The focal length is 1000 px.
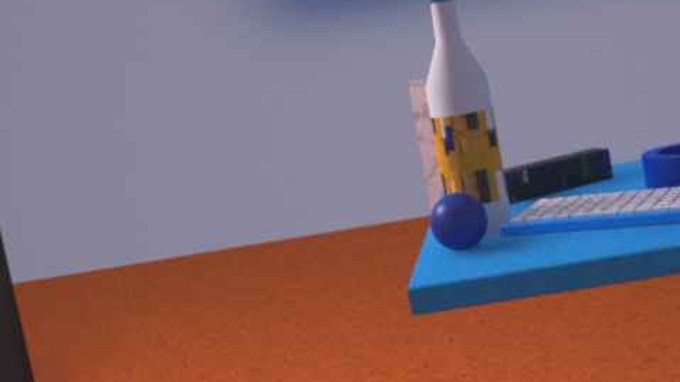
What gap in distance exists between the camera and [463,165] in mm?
1178

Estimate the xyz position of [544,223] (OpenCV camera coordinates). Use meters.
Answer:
(0.236, 0.038, 1.142)

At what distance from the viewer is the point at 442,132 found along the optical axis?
1.184 metres

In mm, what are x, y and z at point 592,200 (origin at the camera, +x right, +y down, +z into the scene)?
(305, 13, 1191)

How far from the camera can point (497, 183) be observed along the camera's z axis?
1188 mm

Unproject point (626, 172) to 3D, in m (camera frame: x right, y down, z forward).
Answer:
(0.418, -0.026, 1.431)

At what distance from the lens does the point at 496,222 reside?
3.898 feet

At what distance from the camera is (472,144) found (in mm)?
1172

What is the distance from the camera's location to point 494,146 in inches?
46.71

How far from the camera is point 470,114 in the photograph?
3.830ft

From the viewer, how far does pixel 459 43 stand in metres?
1.178

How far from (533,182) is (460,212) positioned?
0.292m

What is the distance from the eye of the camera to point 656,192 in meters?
1.166
